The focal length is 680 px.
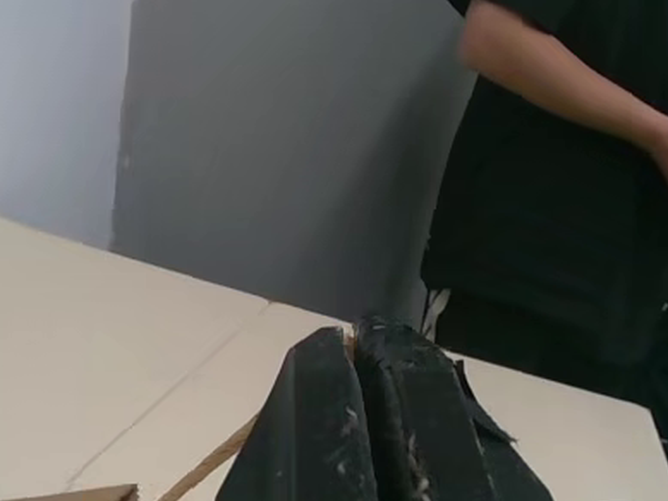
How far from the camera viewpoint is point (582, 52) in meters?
0.818

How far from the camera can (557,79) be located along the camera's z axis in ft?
2.625

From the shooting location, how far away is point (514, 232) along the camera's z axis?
876 millimetres

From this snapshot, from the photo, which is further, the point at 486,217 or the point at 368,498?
the point at 486,217

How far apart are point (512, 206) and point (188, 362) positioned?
491 mm

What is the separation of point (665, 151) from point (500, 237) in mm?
211

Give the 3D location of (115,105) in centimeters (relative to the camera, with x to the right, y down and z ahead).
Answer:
(-32.9, -21.8, 101.8)

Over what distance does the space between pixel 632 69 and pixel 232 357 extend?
1.918ft

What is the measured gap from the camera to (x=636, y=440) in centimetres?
62.9

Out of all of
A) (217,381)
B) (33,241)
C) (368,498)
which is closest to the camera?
(368,498)

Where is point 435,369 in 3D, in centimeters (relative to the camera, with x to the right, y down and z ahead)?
(1.1, 1.4, 7.6)

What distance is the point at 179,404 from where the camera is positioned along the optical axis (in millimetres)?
500

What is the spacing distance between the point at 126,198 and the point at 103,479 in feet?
2.499

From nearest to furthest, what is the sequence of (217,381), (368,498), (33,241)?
(368,498) < (217,381) < (33,241)

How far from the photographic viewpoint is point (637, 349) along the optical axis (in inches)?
36.11

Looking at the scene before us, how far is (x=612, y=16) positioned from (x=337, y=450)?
2.799 feet

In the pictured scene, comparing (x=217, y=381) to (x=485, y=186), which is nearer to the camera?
(x=217, y=381)

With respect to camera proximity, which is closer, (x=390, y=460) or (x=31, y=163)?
(x=390, y=460)

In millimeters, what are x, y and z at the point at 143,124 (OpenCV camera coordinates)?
(-298, -197, 1056)

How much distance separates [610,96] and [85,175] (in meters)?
0.712

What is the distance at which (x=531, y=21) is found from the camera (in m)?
0.800

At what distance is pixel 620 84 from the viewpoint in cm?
82.6

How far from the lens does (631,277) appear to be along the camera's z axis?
34.77 inches
